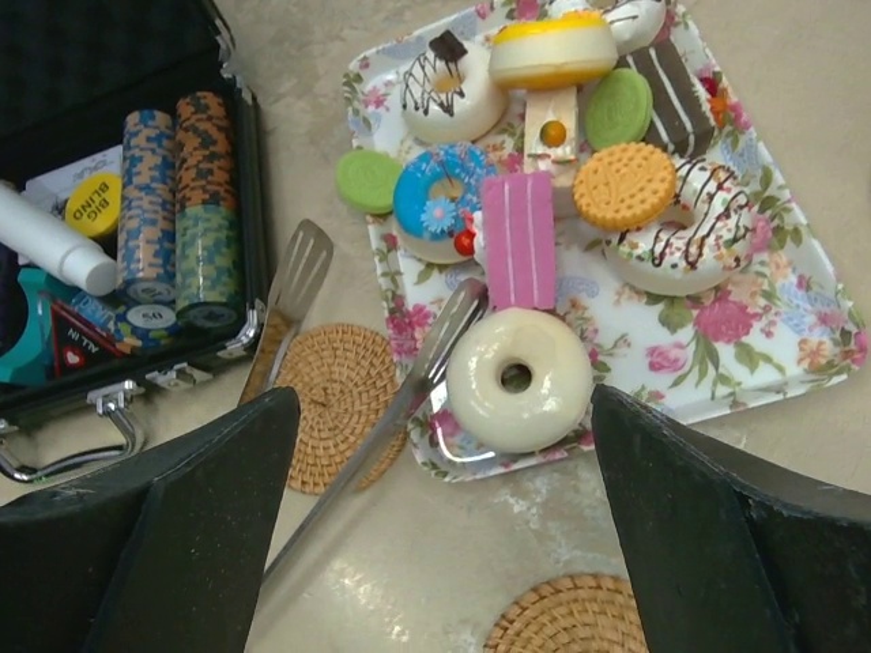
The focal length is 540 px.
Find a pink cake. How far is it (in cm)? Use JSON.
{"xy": [515, 200], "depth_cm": 25.0}
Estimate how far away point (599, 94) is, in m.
0.29
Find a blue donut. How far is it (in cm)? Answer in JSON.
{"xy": [425, 218], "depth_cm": 28.3}
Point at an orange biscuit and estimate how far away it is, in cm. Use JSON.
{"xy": [623, 187], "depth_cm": 25.0}
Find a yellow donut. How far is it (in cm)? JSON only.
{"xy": [569, 51], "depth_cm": 25.9}
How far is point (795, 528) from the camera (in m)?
0.06
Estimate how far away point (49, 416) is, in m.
0.34
